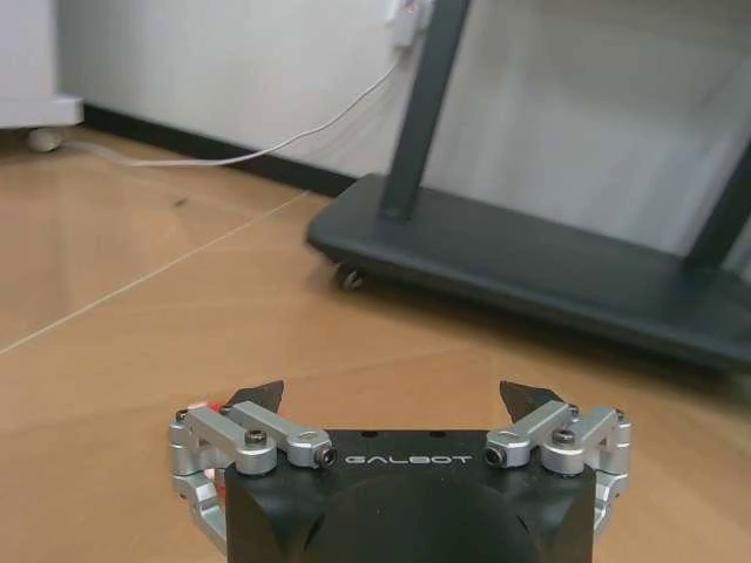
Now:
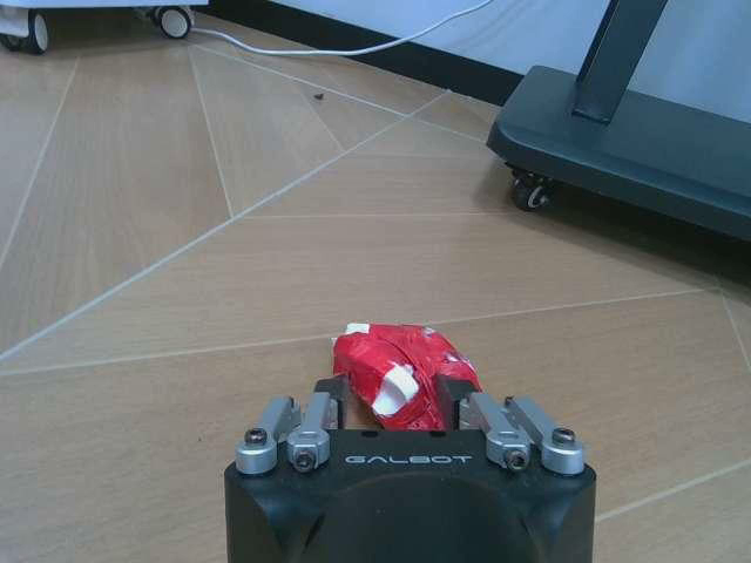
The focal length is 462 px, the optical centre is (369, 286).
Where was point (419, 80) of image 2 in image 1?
[279, 185]
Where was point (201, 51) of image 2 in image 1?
[69, 163]
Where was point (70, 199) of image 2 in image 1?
out of view
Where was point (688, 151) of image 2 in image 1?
[463, 240]
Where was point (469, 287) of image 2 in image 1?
[284, 353]
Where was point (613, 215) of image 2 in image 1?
[422, 290]
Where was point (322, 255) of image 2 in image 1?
[158, 336]
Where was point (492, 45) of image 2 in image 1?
[336, 157]
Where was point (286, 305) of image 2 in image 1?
[118, 377]
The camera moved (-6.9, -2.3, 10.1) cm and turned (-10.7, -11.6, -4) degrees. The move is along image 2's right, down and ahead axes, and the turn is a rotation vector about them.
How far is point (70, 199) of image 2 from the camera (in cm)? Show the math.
Match in image 1: out of view, so can't triangulate
Estimated depth: about 34.3 cm
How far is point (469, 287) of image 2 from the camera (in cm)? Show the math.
Match in image 1: (284, 353)
Lens distortion: small
With the camera's turn undone = (284, 353) rotated by (10.7, 11.6, 4) degrees = (378, 263)
Disparity in x = 378 - 469 = -91 px
Pixels from centre = 378 - 369 = 9 px
Depth = (focal length * move right - pixels from centre * move ahead) / disparity = (462 * (-6.9) - 9 * 10.1) / (-91) = (-3187.8 - 90.9) / (-91) = -3278.7 / (-91) = 36.0 cm
